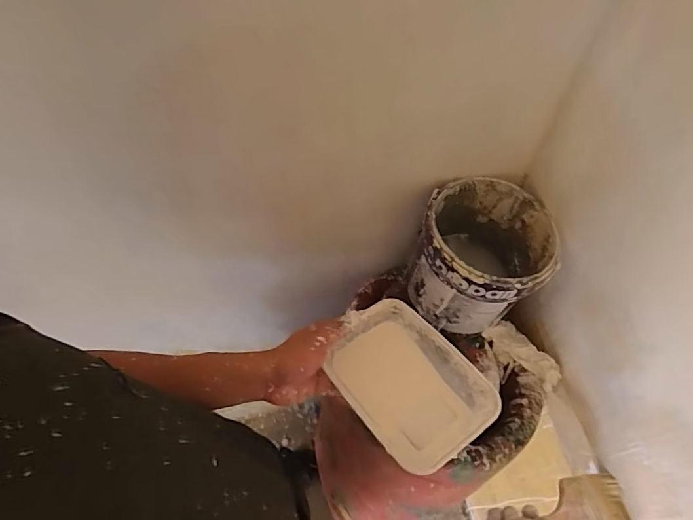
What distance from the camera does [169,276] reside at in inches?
27.20

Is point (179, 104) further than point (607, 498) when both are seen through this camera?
No

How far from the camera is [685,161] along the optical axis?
1.272 feet

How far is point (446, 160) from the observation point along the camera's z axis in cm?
58.5

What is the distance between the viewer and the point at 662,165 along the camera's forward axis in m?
0.410

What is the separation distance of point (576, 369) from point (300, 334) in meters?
0.413

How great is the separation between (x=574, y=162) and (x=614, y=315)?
0.192 metres

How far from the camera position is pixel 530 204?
61.0 centimetres

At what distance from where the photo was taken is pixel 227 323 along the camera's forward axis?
754 mm

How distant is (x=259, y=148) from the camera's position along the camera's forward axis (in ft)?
1.764

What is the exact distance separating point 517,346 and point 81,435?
22.94 inches

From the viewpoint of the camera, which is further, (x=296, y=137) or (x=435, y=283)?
(x=435, y=283)

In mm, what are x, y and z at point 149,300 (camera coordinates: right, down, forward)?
(-332, 68, 712)

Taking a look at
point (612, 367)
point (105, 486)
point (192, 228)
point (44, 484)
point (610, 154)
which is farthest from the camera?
point (192, 228)

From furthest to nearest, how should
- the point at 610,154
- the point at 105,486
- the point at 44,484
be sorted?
1. the point at 610,154
2. the point at 105,486
3. the point at 44,484

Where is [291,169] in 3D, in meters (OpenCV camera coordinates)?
(-0.075, -0.123, 0.571)

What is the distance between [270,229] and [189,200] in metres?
0.124

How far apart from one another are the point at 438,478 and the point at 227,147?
1.732ft

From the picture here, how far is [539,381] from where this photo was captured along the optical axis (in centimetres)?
63.8

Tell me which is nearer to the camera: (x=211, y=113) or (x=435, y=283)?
(x=211, y=113)

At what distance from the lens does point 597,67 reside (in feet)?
1.503

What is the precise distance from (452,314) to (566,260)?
17.2 centimetres

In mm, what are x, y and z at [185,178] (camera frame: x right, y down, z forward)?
(-217, -110, 568)
